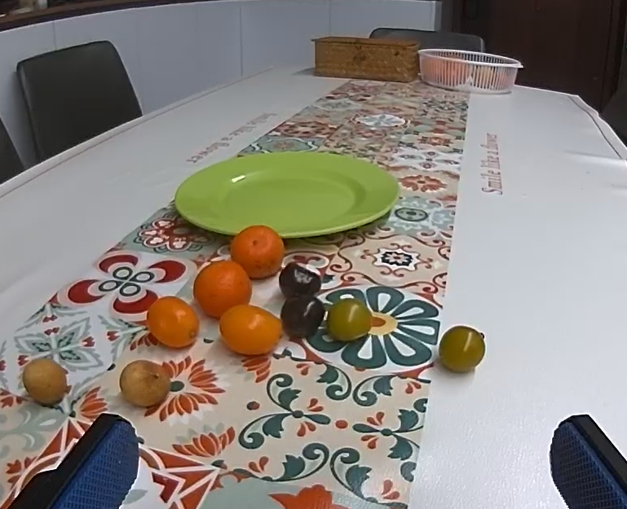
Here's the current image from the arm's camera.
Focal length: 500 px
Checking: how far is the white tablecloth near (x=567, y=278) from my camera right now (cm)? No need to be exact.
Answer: 37 centimeters
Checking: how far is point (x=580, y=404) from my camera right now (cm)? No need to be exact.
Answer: 25 centimeters
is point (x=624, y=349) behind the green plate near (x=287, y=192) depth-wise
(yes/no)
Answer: no
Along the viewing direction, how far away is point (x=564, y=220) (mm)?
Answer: 471 millimeters
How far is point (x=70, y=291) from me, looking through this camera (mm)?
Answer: 367 millimeters
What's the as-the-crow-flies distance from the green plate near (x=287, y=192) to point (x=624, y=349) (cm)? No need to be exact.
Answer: 35 centimeters
